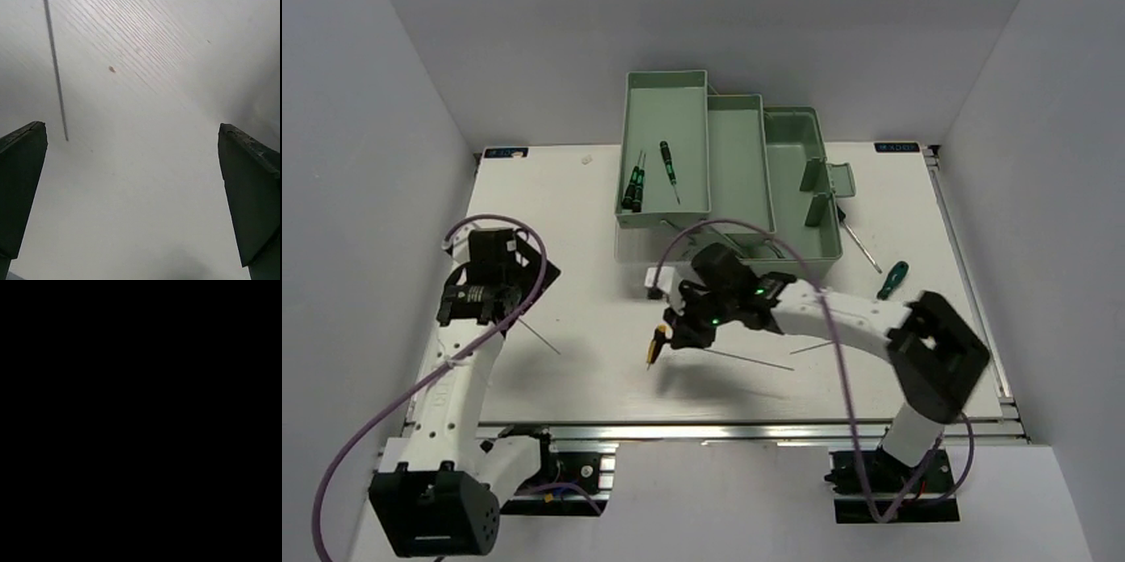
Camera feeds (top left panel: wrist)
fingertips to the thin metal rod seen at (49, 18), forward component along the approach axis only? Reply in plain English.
133 millimetres forward.
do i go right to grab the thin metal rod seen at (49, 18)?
no
